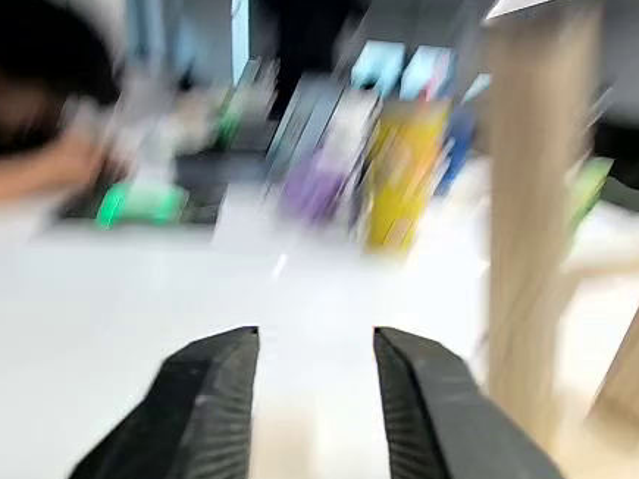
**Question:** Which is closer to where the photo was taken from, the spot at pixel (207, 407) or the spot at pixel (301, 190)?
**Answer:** spot at pixel (207, 407)

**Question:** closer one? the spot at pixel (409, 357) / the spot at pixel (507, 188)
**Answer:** spot at pixel (409, 357)

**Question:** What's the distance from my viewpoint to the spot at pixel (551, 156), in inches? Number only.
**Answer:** 7.0

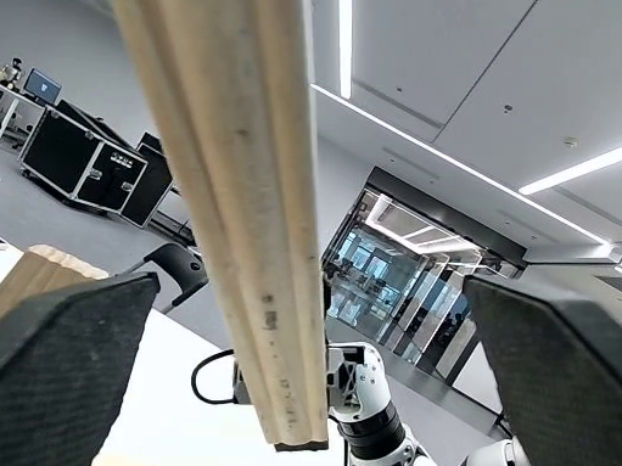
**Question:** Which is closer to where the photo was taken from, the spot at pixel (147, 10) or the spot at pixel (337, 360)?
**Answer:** spot at pixel (147, 10)

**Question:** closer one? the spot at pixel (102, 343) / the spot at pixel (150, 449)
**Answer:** spot at pixel (102, 343)

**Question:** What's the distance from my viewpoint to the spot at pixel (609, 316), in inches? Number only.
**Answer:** 2.4

